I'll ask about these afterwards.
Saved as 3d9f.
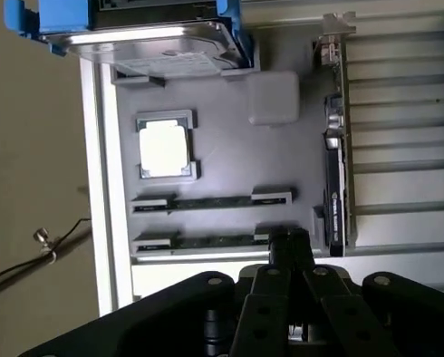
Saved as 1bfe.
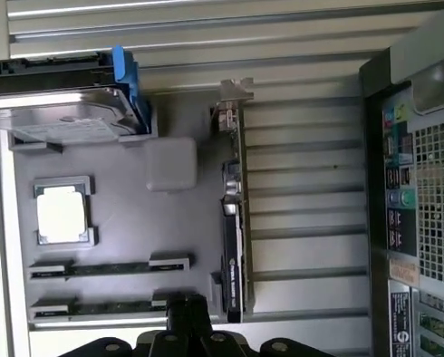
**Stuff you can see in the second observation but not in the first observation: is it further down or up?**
up

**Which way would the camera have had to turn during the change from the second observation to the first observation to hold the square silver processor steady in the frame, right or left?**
right

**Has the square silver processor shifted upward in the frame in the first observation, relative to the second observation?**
yes

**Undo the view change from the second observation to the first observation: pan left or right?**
right

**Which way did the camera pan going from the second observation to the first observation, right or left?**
left

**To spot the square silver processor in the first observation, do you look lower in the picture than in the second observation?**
no

